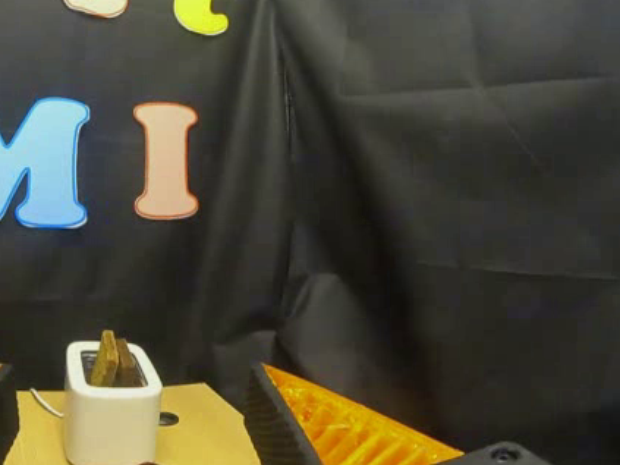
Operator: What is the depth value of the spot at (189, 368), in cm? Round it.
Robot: 112 centimeters
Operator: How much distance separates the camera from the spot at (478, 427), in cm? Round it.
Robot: 78 centimeters
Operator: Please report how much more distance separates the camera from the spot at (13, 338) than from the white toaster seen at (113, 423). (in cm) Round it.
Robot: 30 centimeters
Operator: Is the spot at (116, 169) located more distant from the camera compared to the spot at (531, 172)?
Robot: yes
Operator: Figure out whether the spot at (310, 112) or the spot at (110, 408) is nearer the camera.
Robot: the spot at (110, 408)
